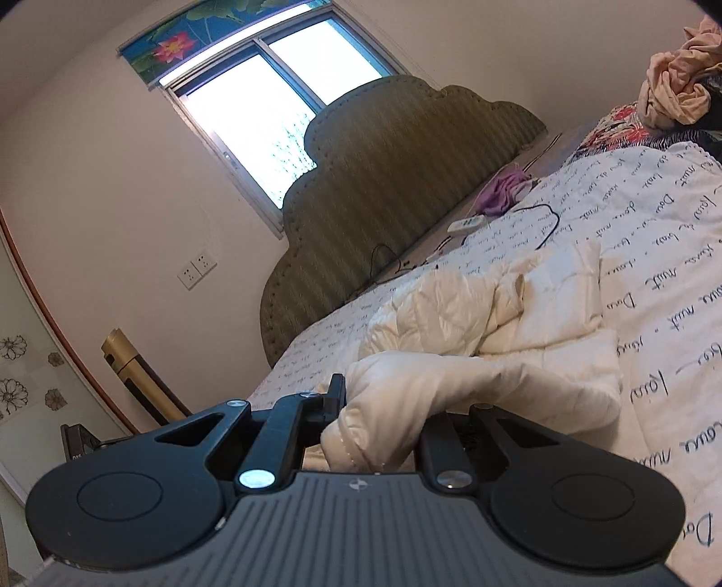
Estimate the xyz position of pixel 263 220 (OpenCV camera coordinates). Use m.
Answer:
(-0.406, -0.350, 1.394)

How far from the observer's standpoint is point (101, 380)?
118.6 centimetres

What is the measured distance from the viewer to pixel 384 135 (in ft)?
4.801

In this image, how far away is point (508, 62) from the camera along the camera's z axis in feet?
5.290

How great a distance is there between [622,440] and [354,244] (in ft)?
4.346

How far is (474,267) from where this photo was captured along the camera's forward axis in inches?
27.52

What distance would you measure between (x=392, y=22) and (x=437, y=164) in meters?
1.005

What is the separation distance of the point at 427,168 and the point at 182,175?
114.8 centimetres

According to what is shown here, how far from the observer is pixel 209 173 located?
1.325 metres

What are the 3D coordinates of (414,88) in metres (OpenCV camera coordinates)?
(0.300, -1.122, 1.501)

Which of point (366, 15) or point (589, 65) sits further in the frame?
point (366, 15)

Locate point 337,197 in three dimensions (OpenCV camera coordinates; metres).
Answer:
(-0.086, -0.453, 1.416)

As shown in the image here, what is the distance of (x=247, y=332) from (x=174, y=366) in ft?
1.205

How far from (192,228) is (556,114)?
2207 mm

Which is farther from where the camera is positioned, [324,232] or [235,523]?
[324,232]

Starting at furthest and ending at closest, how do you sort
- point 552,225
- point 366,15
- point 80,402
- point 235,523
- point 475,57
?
point 475,57 → point 366,15 → point 80,402 → point 552,225 → point 235,523

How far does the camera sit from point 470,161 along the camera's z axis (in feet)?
5.217

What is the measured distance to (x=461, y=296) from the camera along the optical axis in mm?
405

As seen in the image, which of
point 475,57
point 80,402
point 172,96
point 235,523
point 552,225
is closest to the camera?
point 235,523

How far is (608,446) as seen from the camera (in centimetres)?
18.1

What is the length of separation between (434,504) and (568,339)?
0.316 metres

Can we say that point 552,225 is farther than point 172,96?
No

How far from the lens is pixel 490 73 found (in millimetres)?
1650
